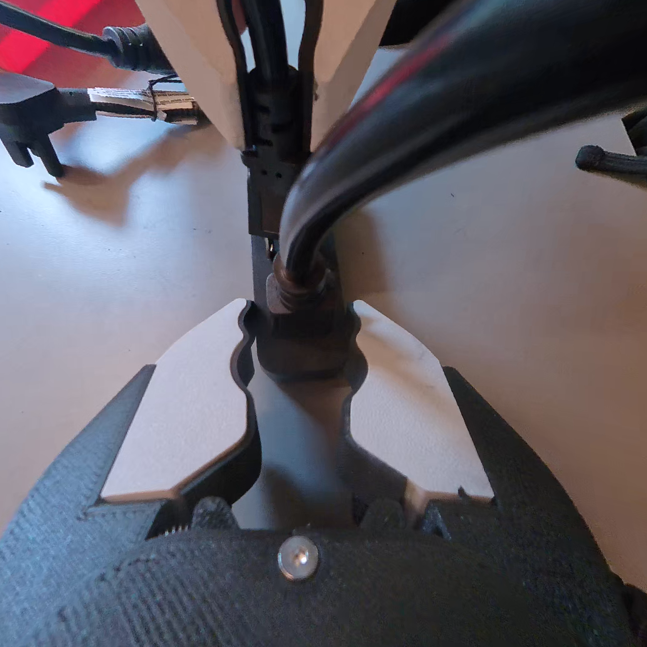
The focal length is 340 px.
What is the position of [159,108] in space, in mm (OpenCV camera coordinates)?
(-93, -121, 185)

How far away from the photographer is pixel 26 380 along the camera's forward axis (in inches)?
5.85

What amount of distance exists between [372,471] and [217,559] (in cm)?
3.3

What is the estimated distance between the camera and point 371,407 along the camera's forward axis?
0.266 feet

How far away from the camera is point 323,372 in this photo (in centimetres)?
13.8

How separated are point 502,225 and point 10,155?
267 millimetres

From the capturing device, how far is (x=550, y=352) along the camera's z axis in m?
0.166

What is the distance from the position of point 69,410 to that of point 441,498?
161 millimetres

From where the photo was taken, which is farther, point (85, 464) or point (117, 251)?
point (117, 251)

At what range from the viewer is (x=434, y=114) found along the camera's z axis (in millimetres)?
37

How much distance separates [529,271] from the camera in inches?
7.04

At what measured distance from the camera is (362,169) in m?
0.041

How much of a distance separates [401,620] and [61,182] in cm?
24.5

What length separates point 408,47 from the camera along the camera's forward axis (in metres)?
0.228

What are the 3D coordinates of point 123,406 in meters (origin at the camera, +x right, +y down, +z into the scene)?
(-0.048, 0.020, 0.076)

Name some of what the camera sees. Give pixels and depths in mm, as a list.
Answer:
- loose black plug [9,106]: 145 mm

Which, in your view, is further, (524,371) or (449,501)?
(524,371)

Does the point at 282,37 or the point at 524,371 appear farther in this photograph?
the point at 524,371
